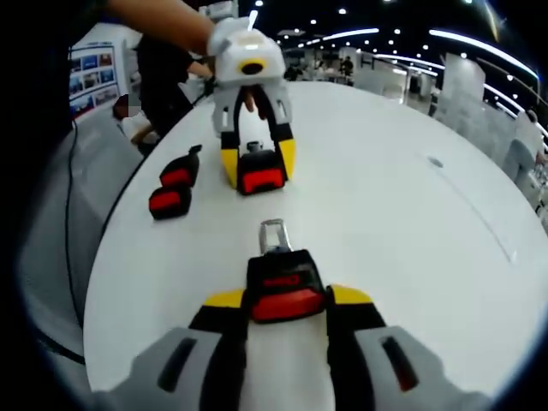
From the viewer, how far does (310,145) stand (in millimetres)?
300

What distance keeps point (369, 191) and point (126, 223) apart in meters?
0.34

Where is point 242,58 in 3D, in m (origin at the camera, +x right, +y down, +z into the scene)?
(-0.036, -0.149, 0.129)

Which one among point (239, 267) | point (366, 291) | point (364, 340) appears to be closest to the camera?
point (364, 340)

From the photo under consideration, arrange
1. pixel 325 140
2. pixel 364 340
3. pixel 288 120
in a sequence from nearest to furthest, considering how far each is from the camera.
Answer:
pixel 364 340, pixel 288 120, pixel 325 140

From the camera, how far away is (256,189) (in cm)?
20.4

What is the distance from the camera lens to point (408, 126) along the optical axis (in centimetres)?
42.9

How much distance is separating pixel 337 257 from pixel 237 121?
7.52 inches

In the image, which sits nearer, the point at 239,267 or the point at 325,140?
the point at 239,267

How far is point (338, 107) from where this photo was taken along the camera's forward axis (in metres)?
0.52

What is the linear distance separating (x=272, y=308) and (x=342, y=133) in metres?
0.36

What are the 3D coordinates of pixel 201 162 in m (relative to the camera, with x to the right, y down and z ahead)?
(-0.135, -0.082, 0.284)

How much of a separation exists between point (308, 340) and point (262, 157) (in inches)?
7.66

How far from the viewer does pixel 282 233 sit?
0.17 metres

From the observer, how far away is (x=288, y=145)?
20.8cm

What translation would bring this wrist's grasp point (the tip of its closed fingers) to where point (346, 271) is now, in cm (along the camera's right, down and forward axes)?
(5.2, -1.1, 1.3)

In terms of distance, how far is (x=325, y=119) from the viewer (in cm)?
41.5

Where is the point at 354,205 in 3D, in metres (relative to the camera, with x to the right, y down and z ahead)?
(0.083, -0.005, 0.191)

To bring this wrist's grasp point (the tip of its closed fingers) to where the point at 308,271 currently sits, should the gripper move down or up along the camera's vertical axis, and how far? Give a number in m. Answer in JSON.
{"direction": "up", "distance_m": 0.022}

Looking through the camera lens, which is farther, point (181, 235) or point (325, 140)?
point (325, 140)

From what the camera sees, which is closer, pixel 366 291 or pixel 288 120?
pixel 366 291

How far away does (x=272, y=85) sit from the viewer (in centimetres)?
18.2

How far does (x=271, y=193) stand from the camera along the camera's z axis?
21.2cm

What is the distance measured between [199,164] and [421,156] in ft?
1.42

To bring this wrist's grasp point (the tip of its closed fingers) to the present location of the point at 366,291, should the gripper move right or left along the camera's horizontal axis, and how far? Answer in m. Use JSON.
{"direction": "right", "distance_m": 0.066}

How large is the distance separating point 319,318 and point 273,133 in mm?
197

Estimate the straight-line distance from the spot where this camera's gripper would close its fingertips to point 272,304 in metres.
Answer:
0.03
